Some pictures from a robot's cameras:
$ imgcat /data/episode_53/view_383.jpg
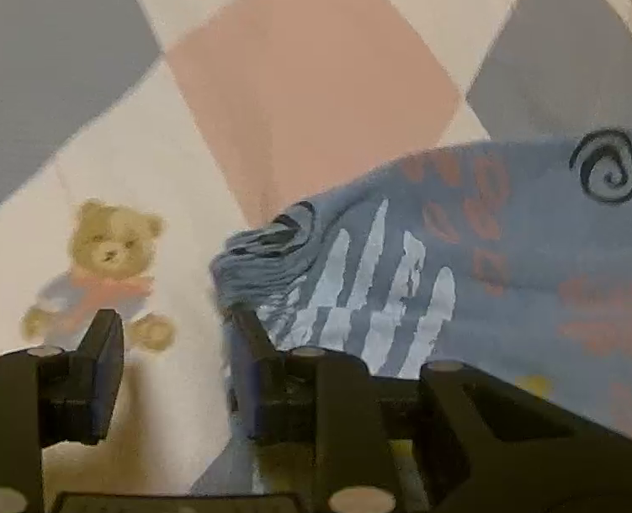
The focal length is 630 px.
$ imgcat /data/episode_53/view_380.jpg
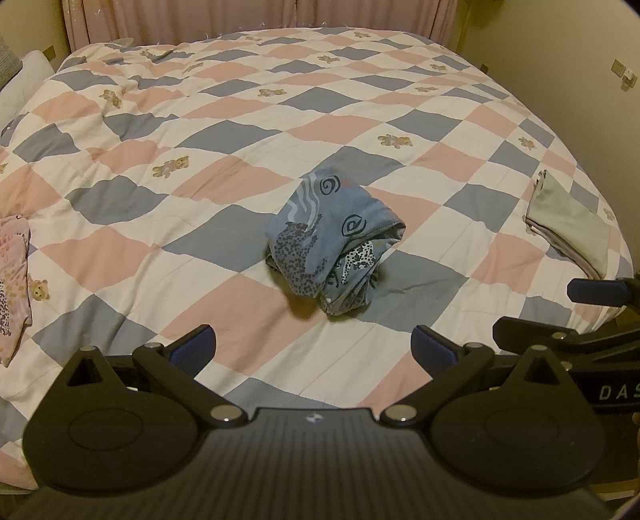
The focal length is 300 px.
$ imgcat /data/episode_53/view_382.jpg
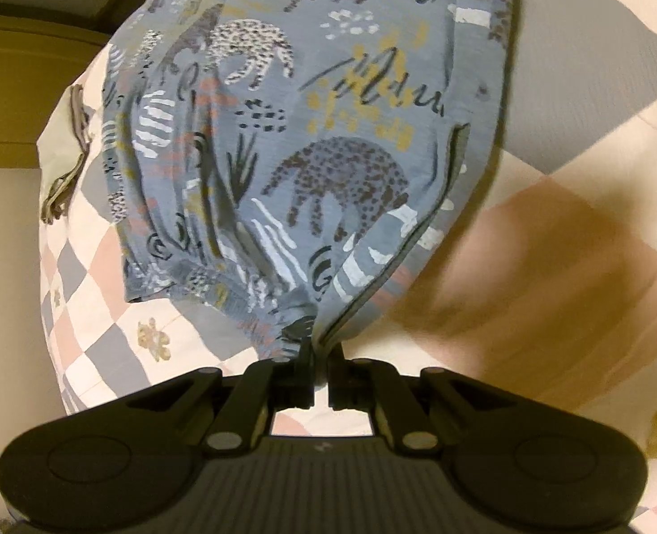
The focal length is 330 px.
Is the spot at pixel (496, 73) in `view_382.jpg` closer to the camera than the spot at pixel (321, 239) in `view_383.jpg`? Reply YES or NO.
YES.
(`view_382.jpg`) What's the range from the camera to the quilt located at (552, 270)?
11.4 cm.
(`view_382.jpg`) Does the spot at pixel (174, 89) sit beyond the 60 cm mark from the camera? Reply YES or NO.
NO.
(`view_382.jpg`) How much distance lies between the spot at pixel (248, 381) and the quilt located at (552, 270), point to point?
12.3 cm.
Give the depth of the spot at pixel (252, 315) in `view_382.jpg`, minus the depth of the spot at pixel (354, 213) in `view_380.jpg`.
-12.3 cm.
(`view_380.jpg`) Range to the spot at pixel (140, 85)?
70.3 cm.
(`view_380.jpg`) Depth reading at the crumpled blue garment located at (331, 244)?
34.2 cm.
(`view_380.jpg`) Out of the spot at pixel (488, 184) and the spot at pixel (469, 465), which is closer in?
The spot at pixel (469, 465).
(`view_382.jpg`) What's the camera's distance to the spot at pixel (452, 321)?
14.3 cm.
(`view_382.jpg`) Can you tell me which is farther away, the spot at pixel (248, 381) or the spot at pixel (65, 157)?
The spot at pixel (65, 157).
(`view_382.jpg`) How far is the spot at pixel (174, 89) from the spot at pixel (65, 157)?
34.0 cm.
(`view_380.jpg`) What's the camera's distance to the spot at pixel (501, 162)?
60.3 cm.
